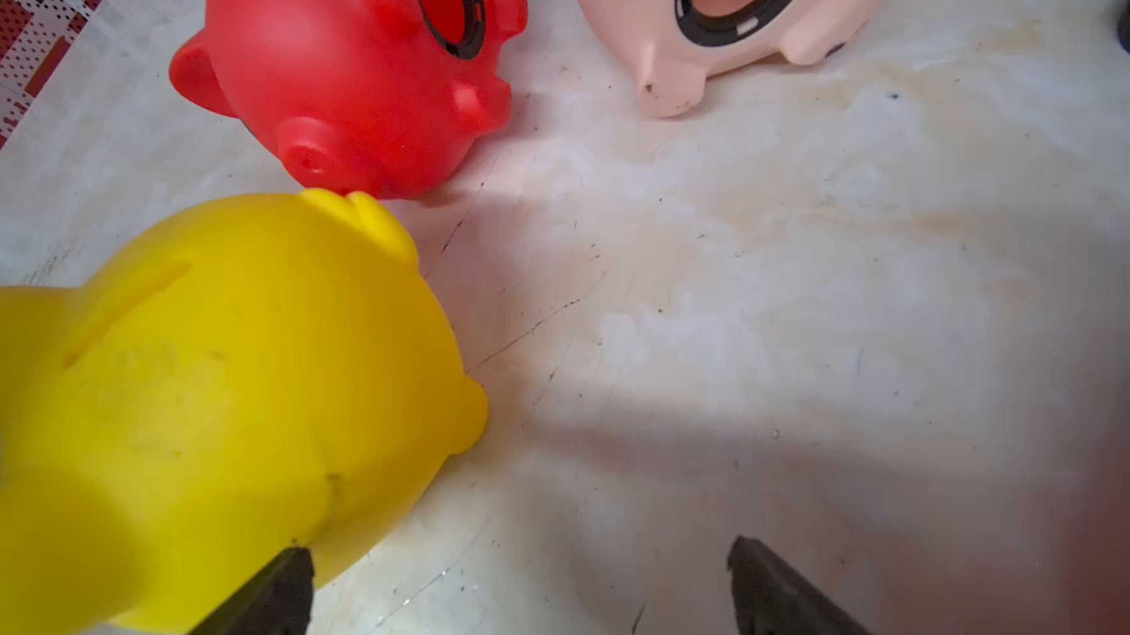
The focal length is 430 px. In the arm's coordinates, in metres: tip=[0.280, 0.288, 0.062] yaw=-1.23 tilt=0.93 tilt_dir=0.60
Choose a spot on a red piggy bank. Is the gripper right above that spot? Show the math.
Red piggy bank: pixel (347, 51)
Where the gripper would land: (570, 570)
Gap right in the image ~ -0.047 m
Gap up in the image ~ 0.141 m
Image right, in the arm's axes = (cos(yaw), sin(yaw)) = (cos(-1.23), sin(-1.23)) = (0.334, -0.942)
Image up, in the arm's axes = (-sin(yaw), cos(yaw)) = (0.942, 0.334)
Move = gap right * image right + gap up * image up = -0.047 * (0.334, -0.942) + 0.141 * (0.942, 0.334) = (0.117, 0.091) m
Goal = tip + move = (0.280, 0.288) + (0.117, 0.091) = (0.397, 0.379) m
Distance to move = sqrt(0.117**2 + 0.091**2) = 0.148 m
Lined up (within 0.02 m)? 0.148 >= 0.02, so no
